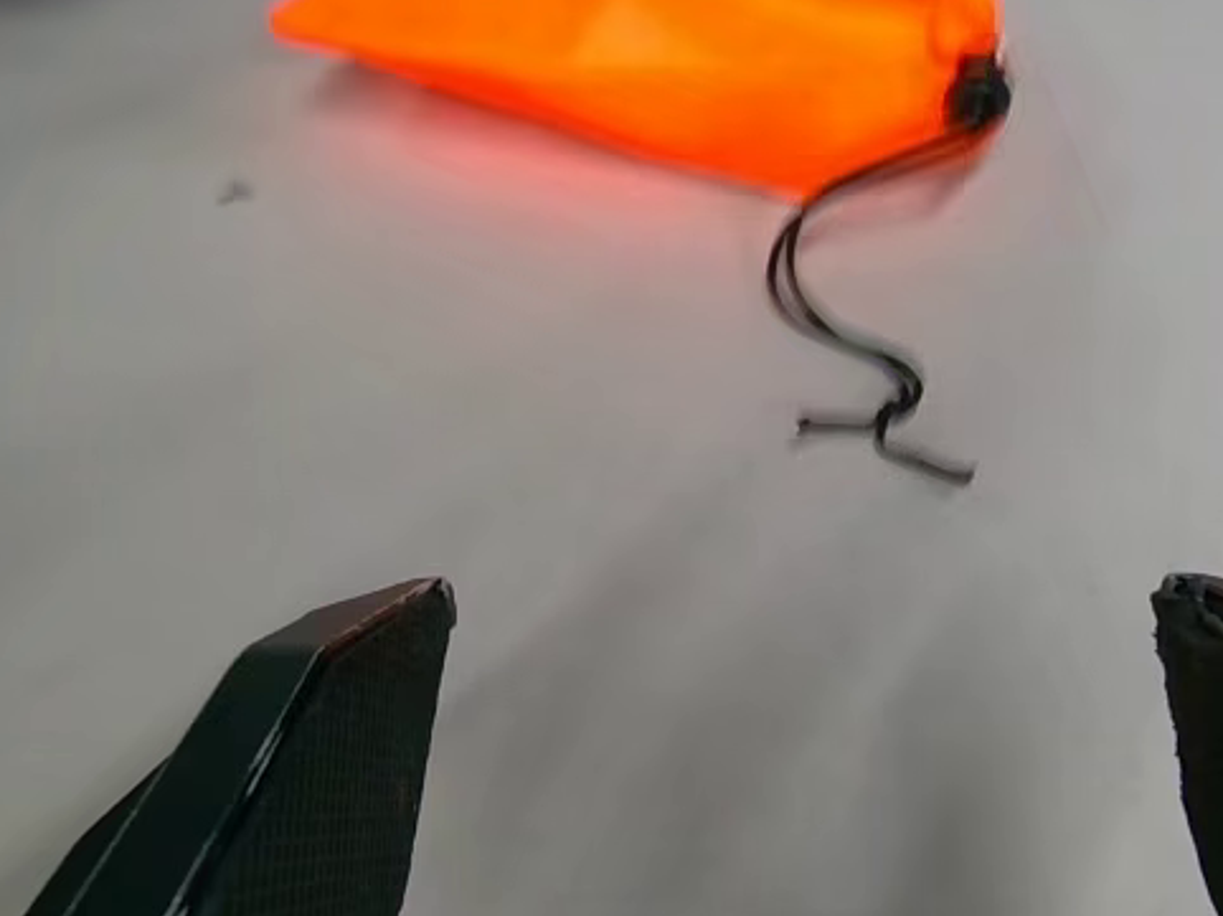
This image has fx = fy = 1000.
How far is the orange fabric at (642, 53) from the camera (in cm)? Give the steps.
True size: about 16.5 cm
Edges: (348, 53), (962, 53)
Size in the image = 962 - 348 = 614 px
Distance = focal length * true size / size in the image = 1000 * 16.5 / 614 = 26.9 cm
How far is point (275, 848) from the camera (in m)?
0.064
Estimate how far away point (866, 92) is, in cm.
27.2
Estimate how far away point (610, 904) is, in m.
0.144
